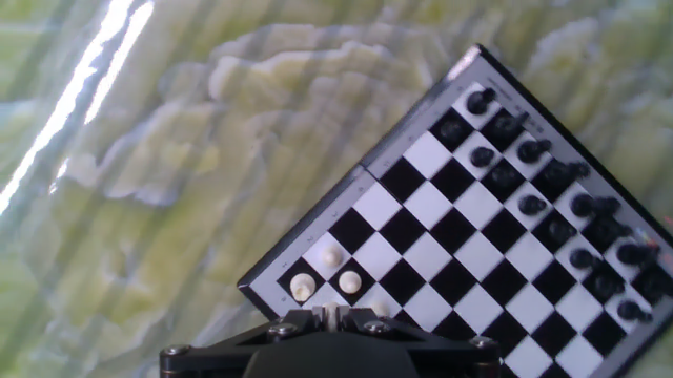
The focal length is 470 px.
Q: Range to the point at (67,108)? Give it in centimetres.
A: ~31.3 cm.
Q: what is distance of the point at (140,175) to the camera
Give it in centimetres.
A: ~31.3 cm.
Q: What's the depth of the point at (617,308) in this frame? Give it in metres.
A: ~0.301 m.
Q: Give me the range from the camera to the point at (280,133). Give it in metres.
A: ~0.316 m.
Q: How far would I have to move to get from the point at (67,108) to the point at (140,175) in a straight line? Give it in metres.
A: ~0.065 m.
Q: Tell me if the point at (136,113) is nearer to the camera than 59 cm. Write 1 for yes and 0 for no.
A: 1
